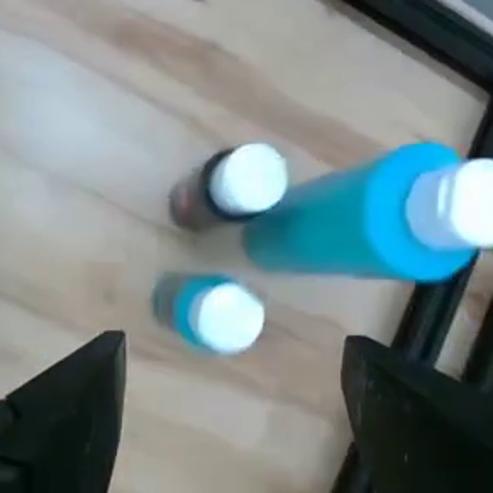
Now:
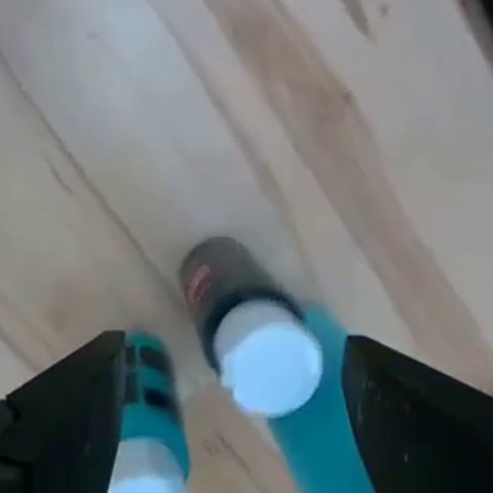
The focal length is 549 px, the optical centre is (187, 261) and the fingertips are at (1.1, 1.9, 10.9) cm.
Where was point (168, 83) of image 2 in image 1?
[90, 92]
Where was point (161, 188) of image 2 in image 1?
[126, 165]
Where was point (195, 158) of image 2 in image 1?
[138, 135]
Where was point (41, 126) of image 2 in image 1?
[23, 163]
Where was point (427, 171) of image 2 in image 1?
[294, 67]
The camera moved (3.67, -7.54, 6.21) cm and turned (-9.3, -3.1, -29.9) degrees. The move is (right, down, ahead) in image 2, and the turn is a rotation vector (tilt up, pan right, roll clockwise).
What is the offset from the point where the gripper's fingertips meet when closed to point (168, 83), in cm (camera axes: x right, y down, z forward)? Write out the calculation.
In image 1: (90, 92)
Lens distortion: small
Without the rotation = (90, 92) rotated by (9.3, 3.1, 29.9) degrees = (240, -28)
Disparity in y = -28 - 83 = -111 px
Pixels from centre = -28 - 261 = -289 px
Depth = (focal length × move down - pixels from centre × move ahead) / disparity = (549 × (-7.54) - (-289) × 6.21) / (-111) = (-4139.46 - (-1794.69)) / (-111) = -2344.77 / (-111) = 21.1 cm
Right of the camera = (x - centre x) × depth / focal length = (168 - 187) × 21.1 / 549 = -0.7 cm
Down from the camera = (y - centre y) × depth / focal length = (83 - 261) × 21.1 / 549 = -6.8 cm
Offset = (right, down, depth) - fingertips = (-0.7, -6.8, 21.1) - (1.1, 1.9, 10.9) = (-1.8, -8.7, 10.2) cm
Between the fingers? no
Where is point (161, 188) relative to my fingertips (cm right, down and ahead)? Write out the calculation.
In image 1: (126, 165)
Lens distortion: small
Without the rotation = (126, 165) rotated by (9.3, 3.1, 29.9) degrees = (234, 63)
Disparity in y = 63 - 188 = -125 px
Pixels from centre = 63 - 261 = -198 px
Depth = (focal length × move down - pixels from centre × move ahead) / disparity = (549 × (-7.54) - (-198) × 6.21) / (-125) = (-4139.46 - (-1229.58)) / (-125) = -2909.88 / (-125) = 23.3 cm
Right of the camera = (x - centre x) × depth / focal length = (161 - 187) × 23.3 / 549 = -1.1 cm
Down from the camera = (y - centre y) × depth / focal length = (188 - 261) × 23.3 / 549 = -3.1 cm
Offset = (right, down, depth) - fingertips = (-1.1, -3.1, 23.3) - (1.1, 1.9, 10.9) = (-2.2, -5.0, 12.4) cm
Between the fingers? no
